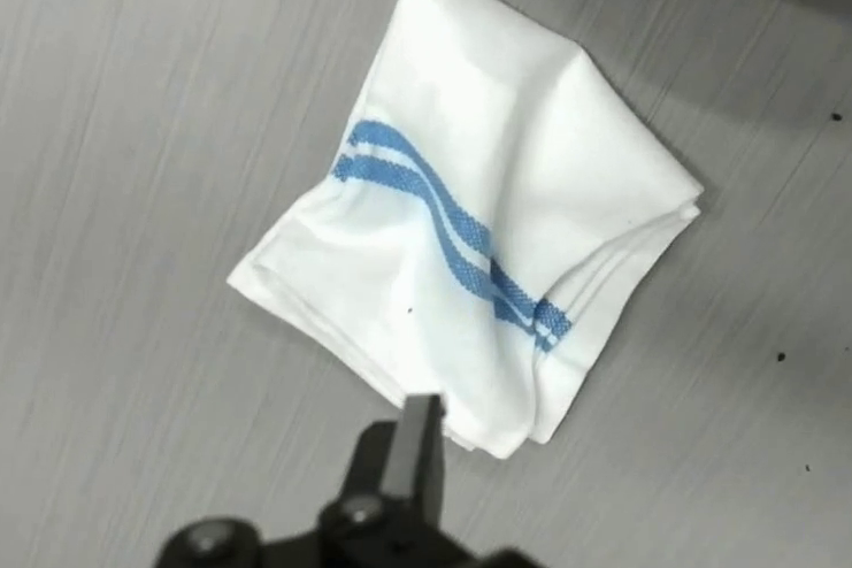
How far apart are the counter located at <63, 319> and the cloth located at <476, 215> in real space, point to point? 18.9 cm.
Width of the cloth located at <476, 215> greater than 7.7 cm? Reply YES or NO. YES.
